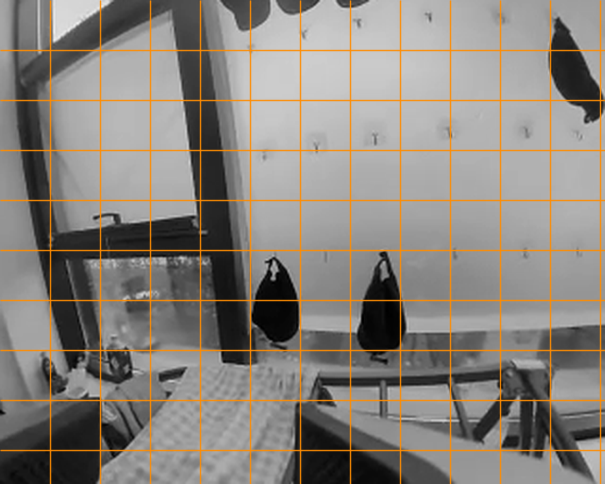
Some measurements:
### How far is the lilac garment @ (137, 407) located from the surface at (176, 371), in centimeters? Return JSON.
{"result_cm": 12.6}

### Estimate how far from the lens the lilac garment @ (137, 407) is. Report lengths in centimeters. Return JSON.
{"result_cm": 40.9}

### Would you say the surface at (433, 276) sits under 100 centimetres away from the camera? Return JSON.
{"result": true}

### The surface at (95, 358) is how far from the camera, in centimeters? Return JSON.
{"result_cm": 106.3}

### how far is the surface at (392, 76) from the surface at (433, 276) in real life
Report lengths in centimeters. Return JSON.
{"result_cm": 53.4}

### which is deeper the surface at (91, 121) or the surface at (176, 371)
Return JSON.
{"result": "surface at (91, 121)"}

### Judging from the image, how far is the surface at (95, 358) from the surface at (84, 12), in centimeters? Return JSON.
{"result_cm": 162.3}

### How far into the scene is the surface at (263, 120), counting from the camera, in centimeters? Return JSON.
{"result_cm": 80.8}

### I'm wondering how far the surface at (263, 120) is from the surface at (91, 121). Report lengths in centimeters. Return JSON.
{"result_cm": 67.1}

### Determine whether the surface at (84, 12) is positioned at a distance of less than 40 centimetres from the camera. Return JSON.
{"result": false}

